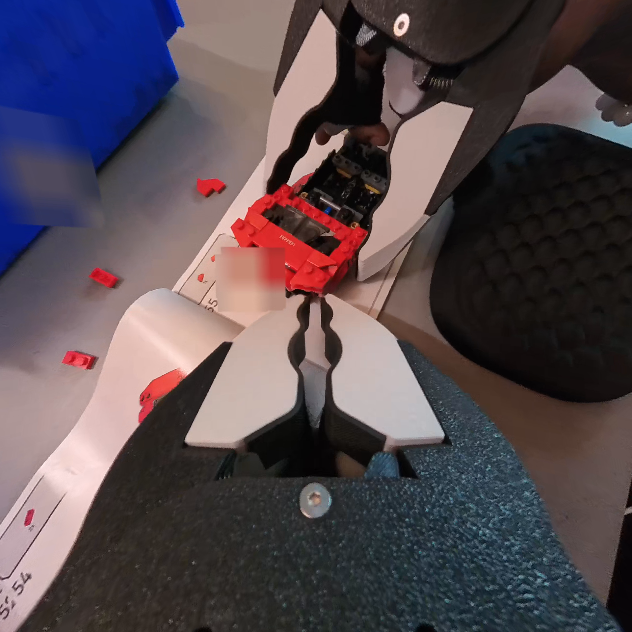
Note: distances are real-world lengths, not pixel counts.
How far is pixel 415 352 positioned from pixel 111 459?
170 millimetres

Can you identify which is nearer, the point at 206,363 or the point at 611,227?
the point at 206,363

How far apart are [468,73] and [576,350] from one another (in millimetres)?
145

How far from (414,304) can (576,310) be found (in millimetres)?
86

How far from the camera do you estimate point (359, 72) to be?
0.453 feet

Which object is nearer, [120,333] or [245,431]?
[245,431]

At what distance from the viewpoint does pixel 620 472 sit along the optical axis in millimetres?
143

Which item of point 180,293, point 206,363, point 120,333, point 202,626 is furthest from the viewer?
point 180,293

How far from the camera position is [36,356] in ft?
0.54

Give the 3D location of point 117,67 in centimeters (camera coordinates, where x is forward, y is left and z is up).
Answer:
(17.4, 13.1, 16.3)

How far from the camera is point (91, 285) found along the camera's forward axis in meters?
0.18

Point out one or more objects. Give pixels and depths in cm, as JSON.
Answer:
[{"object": "open instruction booklet", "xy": [154, 325], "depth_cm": 14.7}, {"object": "black padded seat", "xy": [533, 273], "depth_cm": 15.5}, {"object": "blue bin", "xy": [78, 85], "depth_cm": 16.1}]

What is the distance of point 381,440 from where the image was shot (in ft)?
0.21

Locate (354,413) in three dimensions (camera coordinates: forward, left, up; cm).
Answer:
(7.0, -1.0, -2.6)

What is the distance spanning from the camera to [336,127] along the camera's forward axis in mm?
161

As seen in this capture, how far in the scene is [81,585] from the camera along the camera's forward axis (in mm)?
43

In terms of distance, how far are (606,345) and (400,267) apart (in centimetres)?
11.7

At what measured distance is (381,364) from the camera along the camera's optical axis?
0.09 m
